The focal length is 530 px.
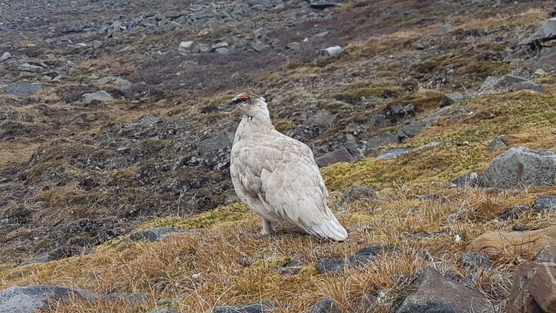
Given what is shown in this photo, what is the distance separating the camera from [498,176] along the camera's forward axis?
7398 millimetres

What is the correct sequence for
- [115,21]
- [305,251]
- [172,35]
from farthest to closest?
1. [115,21]
2. [172,35]
3. [305,251]

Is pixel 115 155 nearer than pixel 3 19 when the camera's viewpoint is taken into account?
Yes

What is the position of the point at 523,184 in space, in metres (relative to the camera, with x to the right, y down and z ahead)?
(3.24, 0.37, 7.05)

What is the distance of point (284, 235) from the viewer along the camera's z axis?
591cm

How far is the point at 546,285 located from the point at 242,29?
153 ft

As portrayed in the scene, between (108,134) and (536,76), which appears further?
(108,134)

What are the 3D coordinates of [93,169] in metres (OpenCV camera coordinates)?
(-5.84, 0.41, 16.92)

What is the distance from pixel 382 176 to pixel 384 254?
255 inches

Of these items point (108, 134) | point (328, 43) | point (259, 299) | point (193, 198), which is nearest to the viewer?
point (259, 299)

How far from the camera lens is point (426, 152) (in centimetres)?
1126

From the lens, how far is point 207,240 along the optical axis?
5961 mm

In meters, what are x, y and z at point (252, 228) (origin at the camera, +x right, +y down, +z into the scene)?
(-0.32, 0.91, 6.77)

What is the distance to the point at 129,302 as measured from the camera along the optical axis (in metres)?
4.40

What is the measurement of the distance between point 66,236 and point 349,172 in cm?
627

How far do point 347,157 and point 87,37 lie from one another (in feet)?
152

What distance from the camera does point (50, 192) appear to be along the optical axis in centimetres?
1478

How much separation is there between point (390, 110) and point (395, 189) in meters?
9.11

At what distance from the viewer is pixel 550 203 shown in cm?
575

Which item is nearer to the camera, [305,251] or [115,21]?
[305,251]

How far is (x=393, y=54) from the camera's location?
28703 millimetres

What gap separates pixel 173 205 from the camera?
42.2 feet

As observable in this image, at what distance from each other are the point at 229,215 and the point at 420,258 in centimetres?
606
